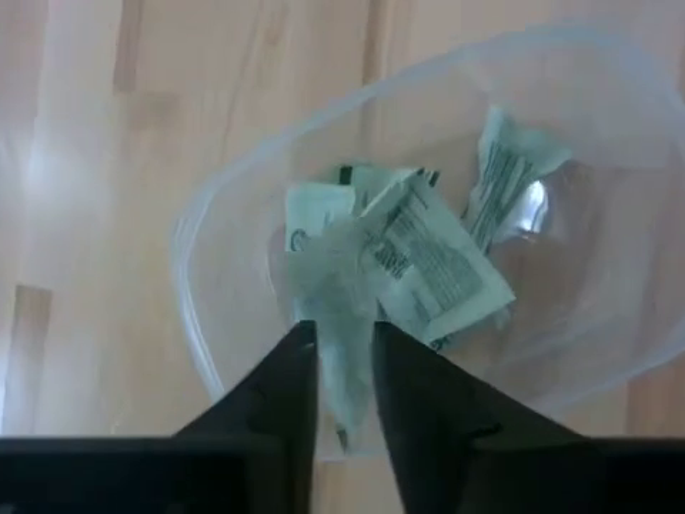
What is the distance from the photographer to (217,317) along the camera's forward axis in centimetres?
19.0

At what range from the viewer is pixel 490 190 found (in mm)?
155

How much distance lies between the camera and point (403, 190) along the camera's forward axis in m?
0.138

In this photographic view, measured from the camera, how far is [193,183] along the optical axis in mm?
193

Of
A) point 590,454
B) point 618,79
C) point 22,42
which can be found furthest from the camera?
point 22,42

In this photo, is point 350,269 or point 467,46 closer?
point 350,269

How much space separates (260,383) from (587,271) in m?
0.130

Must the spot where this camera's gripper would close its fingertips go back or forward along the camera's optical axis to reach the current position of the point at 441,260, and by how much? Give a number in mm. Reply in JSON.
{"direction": "forward", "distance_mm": 28}

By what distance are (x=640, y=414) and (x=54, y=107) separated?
0.886 feet

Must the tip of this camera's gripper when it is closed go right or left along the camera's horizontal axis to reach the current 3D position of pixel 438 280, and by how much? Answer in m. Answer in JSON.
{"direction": "right", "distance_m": 0.027}

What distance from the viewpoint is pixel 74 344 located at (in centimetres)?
20.6

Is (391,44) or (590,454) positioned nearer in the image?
(590,454)

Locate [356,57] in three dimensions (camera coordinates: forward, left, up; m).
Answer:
(0.179, -0.005, 0.076)

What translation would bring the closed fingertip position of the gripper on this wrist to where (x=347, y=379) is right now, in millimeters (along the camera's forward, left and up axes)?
(30, 0, -17)

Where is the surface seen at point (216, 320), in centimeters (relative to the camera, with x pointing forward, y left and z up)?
(19.0, 5.3, -2.7)

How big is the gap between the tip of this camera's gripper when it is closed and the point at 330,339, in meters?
0.029

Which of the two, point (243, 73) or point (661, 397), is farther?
point (243, 73)

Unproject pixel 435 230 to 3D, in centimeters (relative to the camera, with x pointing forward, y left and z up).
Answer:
(13.8, -2.7, 0.8)

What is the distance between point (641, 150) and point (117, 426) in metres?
0.232

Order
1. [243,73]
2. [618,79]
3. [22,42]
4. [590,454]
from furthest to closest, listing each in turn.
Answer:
[22,42] → [243,73] → [618,79] → [590,454]

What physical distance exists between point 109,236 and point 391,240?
137 millimetres

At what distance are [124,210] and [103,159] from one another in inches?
1.06

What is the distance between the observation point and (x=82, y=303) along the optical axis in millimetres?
206

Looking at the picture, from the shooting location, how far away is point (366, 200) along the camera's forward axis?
0.141m

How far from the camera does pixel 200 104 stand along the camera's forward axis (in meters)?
0.193

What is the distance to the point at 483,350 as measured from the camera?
167 mm

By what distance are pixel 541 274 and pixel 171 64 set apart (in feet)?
0.562
